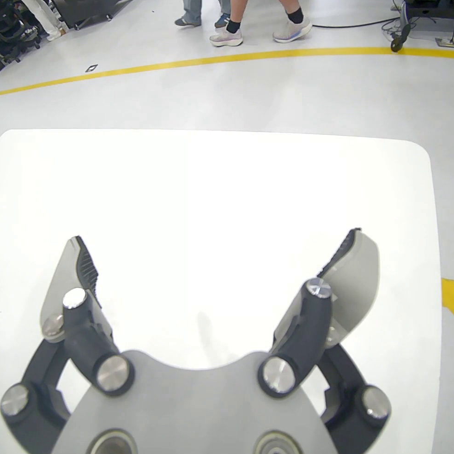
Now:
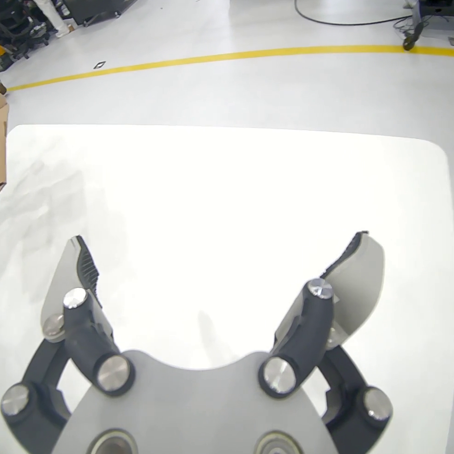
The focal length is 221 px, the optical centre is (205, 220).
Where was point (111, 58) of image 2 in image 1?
[103, 61]
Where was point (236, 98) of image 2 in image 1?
[229, 100]
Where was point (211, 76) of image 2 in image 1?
[204, 78]
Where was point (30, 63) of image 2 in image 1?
[21, 66]
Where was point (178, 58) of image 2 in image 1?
[171, 61]
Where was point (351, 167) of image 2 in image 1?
[341, 166]
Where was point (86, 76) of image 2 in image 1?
[78, 79]
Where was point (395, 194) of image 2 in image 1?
[384, 192]
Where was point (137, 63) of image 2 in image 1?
[130, 65]
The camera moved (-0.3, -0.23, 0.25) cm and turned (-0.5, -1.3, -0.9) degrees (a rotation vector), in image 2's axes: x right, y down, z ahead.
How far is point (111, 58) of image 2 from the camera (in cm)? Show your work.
Same point in image 1: (103, 61)
Lens distortion: too large to triangulate
Depth by eye ~ 214.7 cm
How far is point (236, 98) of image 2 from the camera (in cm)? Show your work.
Same point in image 1: (229, 100)
Lens distortion: small
With the camera's turn undone = (229, 100) rotated by (0.5, 1.3, 0.9) degrees = (236, 98)
Disparity in x = 236 - 236 = 0 px, too small to triangulate
Depth by eye ~ 137.4 cm
